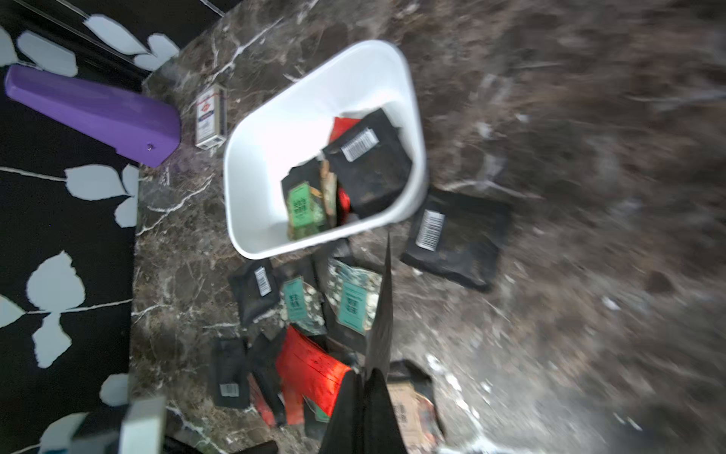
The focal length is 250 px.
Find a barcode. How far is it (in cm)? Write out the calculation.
Position in the image: (364, 140)
Edges: (345, 156), (374, 133)
Span in the image = √((374 - 345)² + (156 - 133)²) = 37 px
Real span ≈ 3.8 cm
Depth = focal length · real span / span in the image = 250 · 3.8 / 37 = 25.7 cm
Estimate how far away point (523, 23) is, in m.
0.234
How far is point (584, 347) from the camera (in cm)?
19.6
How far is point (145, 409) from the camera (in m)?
0.181
